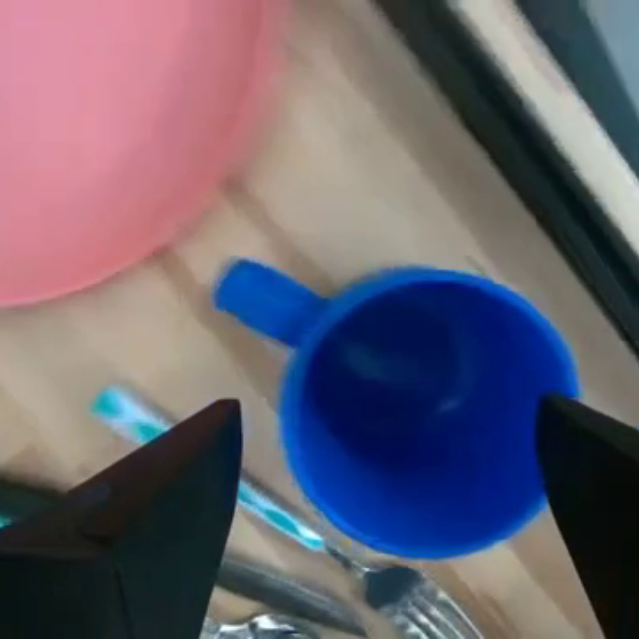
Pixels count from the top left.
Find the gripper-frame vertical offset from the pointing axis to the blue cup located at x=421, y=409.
70 mm down

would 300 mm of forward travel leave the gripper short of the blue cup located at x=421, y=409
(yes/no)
no

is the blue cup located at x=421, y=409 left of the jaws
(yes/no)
no

